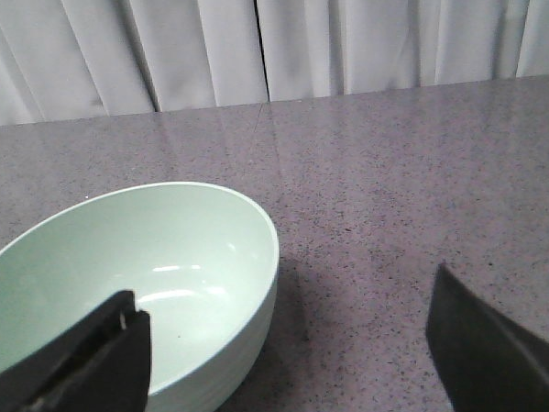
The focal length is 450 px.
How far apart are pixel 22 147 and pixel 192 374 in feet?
2.139

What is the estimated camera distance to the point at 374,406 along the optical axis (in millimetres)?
292

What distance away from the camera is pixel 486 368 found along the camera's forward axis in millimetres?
87

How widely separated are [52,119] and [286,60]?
16.85 inches

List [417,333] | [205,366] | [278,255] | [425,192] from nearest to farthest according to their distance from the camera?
[205,366], [278,255], [417,333], [425,192]

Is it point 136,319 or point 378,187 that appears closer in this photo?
point 136,319

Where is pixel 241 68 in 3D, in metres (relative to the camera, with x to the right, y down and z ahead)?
(-0.053, -0.222, 0.727)

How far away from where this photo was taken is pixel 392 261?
0.398 metres

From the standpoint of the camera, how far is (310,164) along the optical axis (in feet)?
1.835

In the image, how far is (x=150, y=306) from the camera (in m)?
0.366

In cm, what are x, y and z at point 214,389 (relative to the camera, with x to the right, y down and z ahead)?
(-3.1, 9.5, 23.7)

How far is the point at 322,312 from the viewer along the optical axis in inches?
14.21

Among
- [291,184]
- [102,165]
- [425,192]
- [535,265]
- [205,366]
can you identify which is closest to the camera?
[205,366]

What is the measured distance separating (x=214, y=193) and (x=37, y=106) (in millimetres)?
611

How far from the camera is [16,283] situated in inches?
12.06

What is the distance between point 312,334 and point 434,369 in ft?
0.290

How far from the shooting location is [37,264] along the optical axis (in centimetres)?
32.0

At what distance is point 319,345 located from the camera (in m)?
0.335

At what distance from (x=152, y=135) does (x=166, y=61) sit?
131mm

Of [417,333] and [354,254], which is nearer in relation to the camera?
[417,333]

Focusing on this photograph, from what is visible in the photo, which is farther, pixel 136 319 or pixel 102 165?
pixel 102 165

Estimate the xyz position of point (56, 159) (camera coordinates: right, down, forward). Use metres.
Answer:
(-0.321, -0.069, 0.670)

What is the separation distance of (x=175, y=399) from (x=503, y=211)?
354mm
